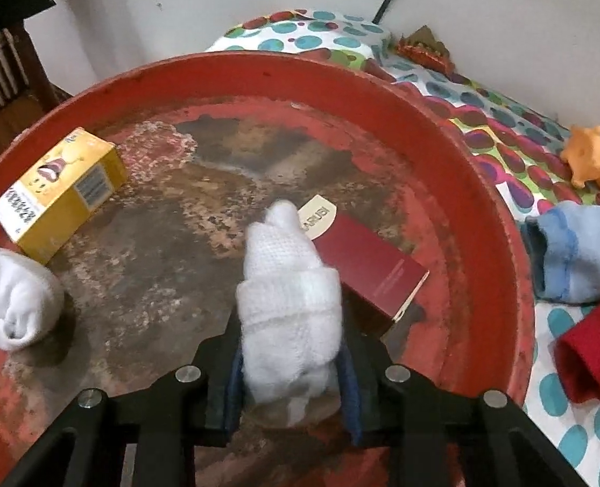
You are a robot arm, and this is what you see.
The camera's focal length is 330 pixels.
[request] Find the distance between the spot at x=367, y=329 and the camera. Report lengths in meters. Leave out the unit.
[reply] 0.133
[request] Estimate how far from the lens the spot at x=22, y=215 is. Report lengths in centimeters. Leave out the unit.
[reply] 14.0
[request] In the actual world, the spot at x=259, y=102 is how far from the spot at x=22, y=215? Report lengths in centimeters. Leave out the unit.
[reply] 18.6
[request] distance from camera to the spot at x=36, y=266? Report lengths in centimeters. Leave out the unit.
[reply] 12.3
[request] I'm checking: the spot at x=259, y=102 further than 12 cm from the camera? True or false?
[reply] True.
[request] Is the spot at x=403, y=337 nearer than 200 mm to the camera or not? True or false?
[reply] True.
